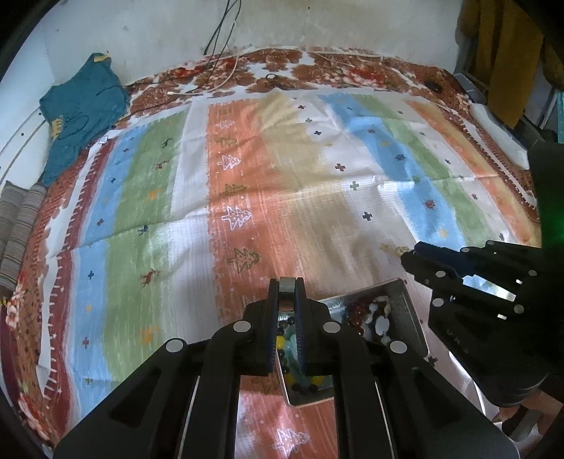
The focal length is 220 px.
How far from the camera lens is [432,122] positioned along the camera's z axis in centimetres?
52.3

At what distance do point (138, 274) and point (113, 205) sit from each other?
17.6 centimetres

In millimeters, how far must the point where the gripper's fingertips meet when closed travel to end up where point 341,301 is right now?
99

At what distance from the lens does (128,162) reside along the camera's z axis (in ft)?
1.246

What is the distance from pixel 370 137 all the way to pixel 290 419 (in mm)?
522

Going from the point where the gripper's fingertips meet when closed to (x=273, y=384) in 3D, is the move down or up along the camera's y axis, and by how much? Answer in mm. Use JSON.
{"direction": "down", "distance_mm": 129}

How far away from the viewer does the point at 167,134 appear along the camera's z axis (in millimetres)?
426

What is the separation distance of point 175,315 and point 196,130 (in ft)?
1.300

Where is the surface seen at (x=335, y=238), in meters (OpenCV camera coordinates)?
(0.068, 0.008, 0.295)

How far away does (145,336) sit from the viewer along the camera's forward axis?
0.205 meters

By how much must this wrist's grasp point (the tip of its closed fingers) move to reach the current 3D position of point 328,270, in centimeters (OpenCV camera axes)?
(5.5, 1.3, 14.1)

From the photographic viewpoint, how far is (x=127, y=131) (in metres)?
0.461

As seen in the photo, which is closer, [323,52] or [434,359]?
[434,359]

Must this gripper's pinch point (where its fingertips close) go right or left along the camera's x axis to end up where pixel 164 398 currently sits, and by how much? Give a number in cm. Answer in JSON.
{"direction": "left", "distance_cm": 3.1}

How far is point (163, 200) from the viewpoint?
12.60 inches

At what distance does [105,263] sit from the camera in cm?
25.4

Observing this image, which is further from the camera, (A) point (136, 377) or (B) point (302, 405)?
(B) point (302, 405)

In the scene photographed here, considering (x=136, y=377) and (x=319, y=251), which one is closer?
(x=136, y=377)

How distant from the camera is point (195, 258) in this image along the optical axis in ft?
0.886

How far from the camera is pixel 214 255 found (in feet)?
0.899

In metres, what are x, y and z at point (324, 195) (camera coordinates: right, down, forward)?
(0.060, -0.059, 0.330)

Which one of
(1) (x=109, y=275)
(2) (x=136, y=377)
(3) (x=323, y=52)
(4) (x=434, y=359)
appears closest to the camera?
(2) (x=136, y=377)

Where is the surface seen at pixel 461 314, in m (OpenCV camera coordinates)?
(0.091, 0.042, 0.079)

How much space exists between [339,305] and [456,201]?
345mm

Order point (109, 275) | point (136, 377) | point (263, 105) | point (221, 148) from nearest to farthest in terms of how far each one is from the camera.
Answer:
point (136, 377)
point (109, 275)
point (221, 148)
point (263, 105)

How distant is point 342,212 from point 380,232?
0.210 feet

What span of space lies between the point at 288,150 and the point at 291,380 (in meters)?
0.367
